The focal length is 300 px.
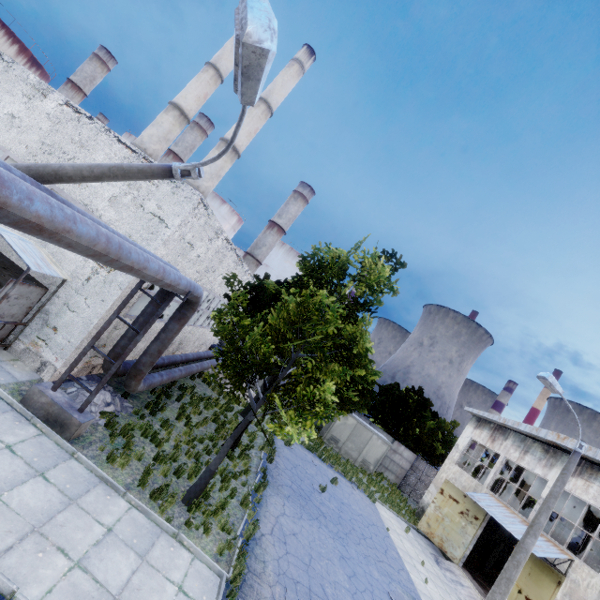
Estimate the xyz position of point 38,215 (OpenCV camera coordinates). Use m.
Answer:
(-3.24, -1.05, 3.72)

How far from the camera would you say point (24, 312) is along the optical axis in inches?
389

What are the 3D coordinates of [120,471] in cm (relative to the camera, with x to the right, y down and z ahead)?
(-502, 479, 839)

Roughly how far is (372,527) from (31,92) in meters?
25.4

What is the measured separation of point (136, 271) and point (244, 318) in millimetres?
3525

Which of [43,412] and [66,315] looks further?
[66,315]

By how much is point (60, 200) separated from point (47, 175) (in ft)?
1.37

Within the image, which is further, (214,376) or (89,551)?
(214,376)

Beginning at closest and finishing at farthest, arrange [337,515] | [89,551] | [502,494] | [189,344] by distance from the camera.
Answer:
[89,551] → [337,515] → [189,344] → [502,494]

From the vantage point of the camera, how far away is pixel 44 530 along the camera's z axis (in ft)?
19.1

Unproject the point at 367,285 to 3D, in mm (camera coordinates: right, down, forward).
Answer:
(2041, -442, 9133)

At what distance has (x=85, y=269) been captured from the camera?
10227mm

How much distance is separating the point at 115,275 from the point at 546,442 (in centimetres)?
2590

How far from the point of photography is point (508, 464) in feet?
85.5

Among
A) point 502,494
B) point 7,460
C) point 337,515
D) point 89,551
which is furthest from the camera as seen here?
point 502,494

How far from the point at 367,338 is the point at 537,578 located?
16.9 metres

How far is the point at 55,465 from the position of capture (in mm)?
7219

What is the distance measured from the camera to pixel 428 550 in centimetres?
1950

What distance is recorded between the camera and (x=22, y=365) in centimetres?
964

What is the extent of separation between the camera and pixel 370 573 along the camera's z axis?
12.3 meters

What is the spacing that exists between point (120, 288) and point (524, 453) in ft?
83.9

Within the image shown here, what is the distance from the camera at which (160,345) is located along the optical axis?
34.1ft
